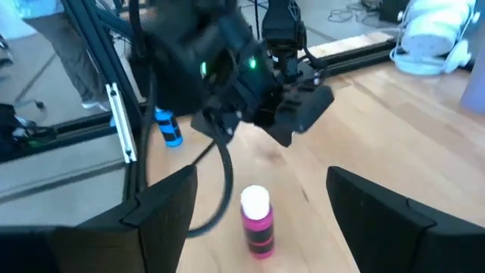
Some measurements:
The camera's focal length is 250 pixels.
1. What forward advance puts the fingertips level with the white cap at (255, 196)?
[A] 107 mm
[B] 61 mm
[A] 107 mm
